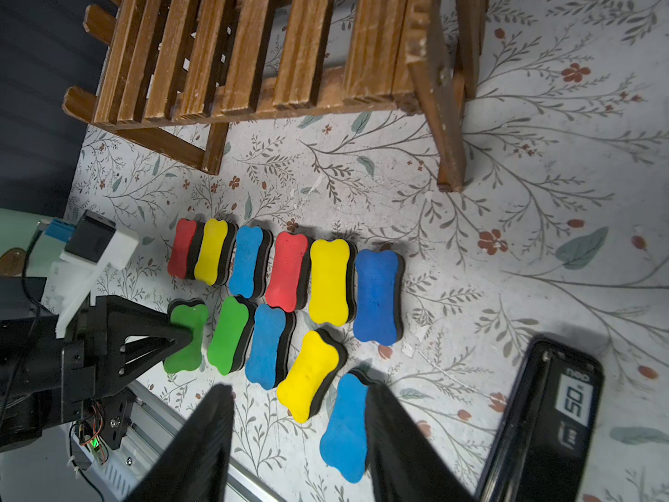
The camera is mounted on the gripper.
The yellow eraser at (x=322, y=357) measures 36 mm across.
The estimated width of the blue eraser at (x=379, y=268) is 33 mm.
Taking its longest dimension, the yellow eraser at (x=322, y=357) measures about 71 mm.
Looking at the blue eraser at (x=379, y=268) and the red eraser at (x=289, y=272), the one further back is the red eraser.
